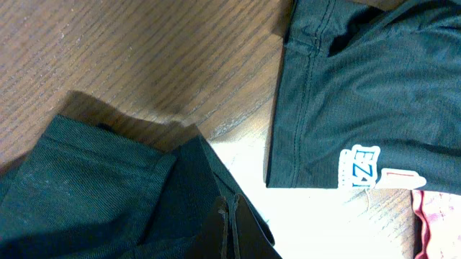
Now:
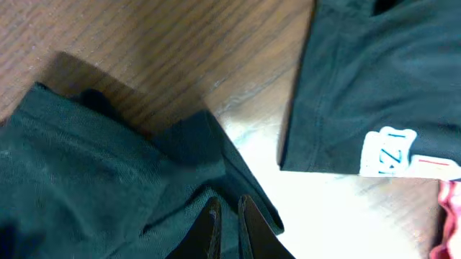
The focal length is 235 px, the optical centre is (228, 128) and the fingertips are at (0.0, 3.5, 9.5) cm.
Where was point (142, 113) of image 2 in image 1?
[145, 142]
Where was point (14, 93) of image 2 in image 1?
[36, 130]
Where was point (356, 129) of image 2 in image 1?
[330, 148]
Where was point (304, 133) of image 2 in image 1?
[285, 153]
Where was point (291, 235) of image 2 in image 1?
[282, 247]
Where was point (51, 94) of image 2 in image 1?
[68, 120]
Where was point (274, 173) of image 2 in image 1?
[262, 190]
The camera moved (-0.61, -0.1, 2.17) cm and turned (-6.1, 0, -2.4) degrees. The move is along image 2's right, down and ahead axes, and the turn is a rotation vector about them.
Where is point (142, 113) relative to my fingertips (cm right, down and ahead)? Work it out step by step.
Same point in image 1: (145, 142)
Lens distortion: small
Without the rotation = (145, 142) rotated by (6.1, 0, 2.4) degrees = (145, 113)
Disparity in x = 145 - 142 = 3 px, too small to triangulate
Depth by eye ≈ 13.2 cm
Right of the camera = (x - centre x) · depth / focal length = (142 - 228) · 13.2 / 235 = -4.8 cm
Down from the camera = (y - centre y) · depth / focal length = (113 - 128) · 13.2 / 235 = -0.8 cm
From the fingertips = (right, down, depth) - fingertips = (-4.8, -0.8, 13.2) - (0.0, 3.5, 9.5) = (-4.8, -4.3, 3.7) cm
If I closed now, would that point be between the fingertips? no
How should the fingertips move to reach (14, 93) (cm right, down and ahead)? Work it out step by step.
Same point in image 1: (36, 130)
Lens distortion: small
Without the rotation = (36, 130) rotated by (6.1, 0, 2.4) degrees = (35, 97)
Disparity in x = 35 - 14 = 21 px
Pixels from centre = 35 - 228 = -193 px
Depth = (focal length · move right - pixels from centre · move ahead) / disparity = (235 · (-0.61) - (-193) · 2.17) / 21 = (-143.35 - (-418.81)) / 21 = 275.46 / 21 = 13.1 cm
Right of the camera ≈ -12.1 cm
Down from the camera ≈ -2.0 cm
From the fingertips = (right, down, depth) - fingertips = (-12.1, -2.0, 13.1) - (0.0, 3.5, 9.5) = (-12.1, -5.5, 3.6) cm
If I closed now, would that point be between the fingertips? no
